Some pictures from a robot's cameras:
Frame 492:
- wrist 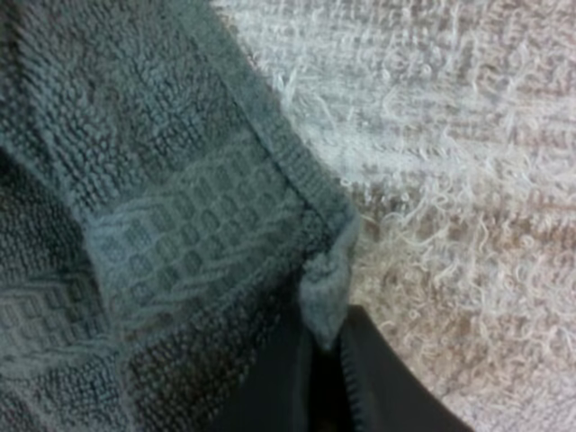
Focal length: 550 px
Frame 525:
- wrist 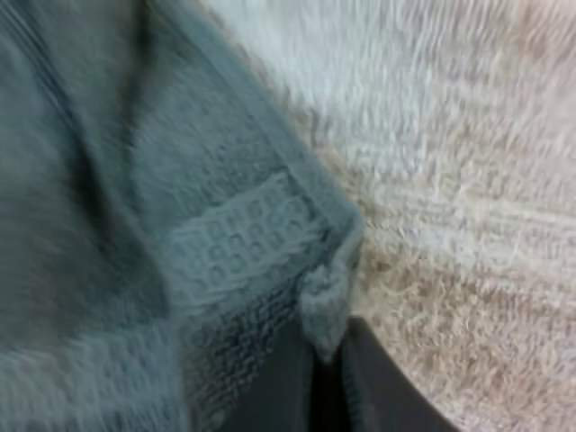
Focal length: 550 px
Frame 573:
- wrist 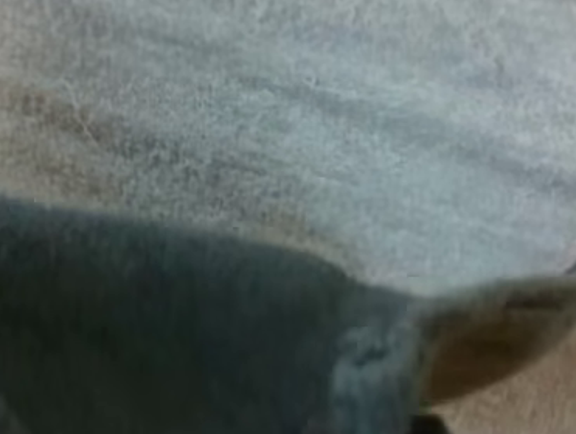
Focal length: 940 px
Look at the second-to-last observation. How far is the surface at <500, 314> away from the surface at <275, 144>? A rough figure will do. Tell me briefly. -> Best guess: 4 inches.
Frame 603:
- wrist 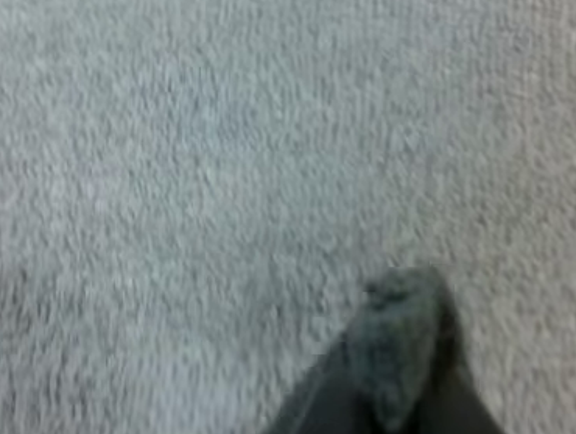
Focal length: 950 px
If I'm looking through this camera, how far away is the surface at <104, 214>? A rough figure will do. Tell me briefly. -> Close to 10 inches.
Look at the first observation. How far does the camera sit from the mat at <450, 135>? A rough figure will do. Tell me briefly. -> Looks like 5 inches.
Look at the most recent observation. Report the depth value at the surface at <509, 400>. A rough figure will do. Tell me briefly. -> 9 inches or so.
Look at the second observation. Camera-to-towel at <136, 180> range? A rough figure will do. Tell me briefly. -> Close to 7 inches.
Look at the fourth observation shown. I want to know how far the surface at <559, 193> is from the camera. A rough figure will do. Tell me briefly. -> I'd say 9 inches.
